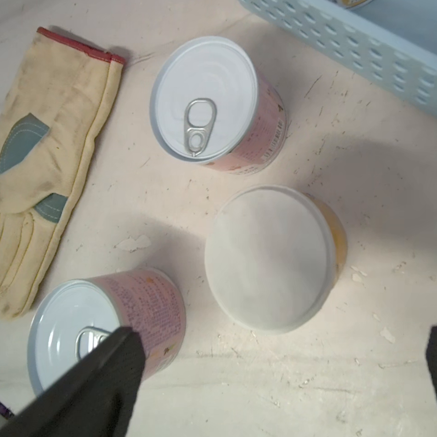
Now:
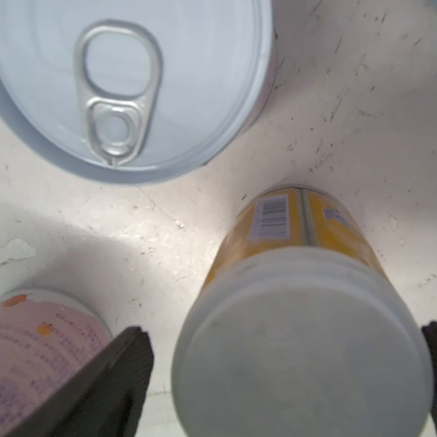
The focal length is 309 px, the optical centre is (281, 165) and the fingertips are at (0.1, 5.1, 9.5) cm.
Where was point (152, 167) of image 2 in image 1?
[208, 156]
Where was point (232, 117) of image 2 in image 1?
[241, 131]
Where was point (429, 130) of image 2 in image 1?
[384, 155]
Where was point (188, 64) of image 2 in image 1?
[226, 111]
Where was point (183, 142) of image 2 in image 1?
[221, 144]
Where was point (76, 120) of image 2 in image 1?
[182, 138]
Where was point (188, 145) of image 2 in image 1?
[223, 145]
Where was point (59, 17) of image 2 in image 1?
[181, 100]
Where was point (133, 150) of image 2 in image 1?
[201, 149]
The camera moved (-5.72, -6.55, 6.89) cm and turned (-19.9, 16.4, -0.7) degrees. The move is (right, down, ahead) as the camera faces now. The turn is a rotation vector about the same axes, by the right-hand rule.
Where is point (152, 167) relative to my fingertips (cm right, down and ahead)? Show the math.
Match in image 1: (208, 156)
Lens distortion: small
Corrected for the turn = (208, 156) rotated by (19.9, -16.4, 0.7) degrees = (94, 32)
Shift in y = 32 - 167 = -135 px
Pixels from centre = 32 - 165 = -133 px
Depth = (focal length * move down - pixels from centre * move ahead) / shift = (309 * (-6.55) - (-133) * 6.89) / (-135) = (-2023.95 - (-916.37)) / (-135) = -1107.58 / (-135) = 8.2 cm
Right of the camera = (x - centre x) * depth / focal length = (152 - 281) * 8.2 / 309 = -3.4 cm
Down from the camera = (y - centre y) * depth / focal length = (167 - 165) * 8.2 / 309 = 0.1 cm
From the fingertips = (right, down, depth) - fingertips = (-3.4, 0.1, 8.2) - (0.1, 5.1, 9.5) = (-3.5, -5.0, -1.3) cm
If I closed now, would that point be between the fingertips? no
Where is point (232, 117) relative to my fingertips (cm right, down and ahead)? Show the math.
Match in image 1: (241, 131)
Lens distortion: small
Corrected for the turn = (241, 131) rotated by (19.9, -16.4, 0.7) degrees = (135, 2)
Shift in y = 2 - 117 = -115 px
Pixels from centre = 2 - 165 = -163 px
Depth = (focal length * move down - pixels from centre * move ahead) / shift = (309 * (-6.55) - (-163) * 6.89) / (-115) = (-2023.95 - (-1123.07)) / (-115) = -900.88 / (-115) = 7.8 cm
Right of the camera = (x - centre x) * depth / focal length = (232 - 281) * 7.8 / 309 = -1.2 cm
Down from the camera = (y - centre y) * depth / focal length = (117 - 165) * 7.8 / 309 = -1.2 cm
From the fingertips = (right, down, depth) - fingertips = (-1.2, -1.2, 7.8) - (0.1, 5.1, 9.5) = (-1.3, -6.3, -1.7) cm
If I closed now, would that point be between the fingertips? no
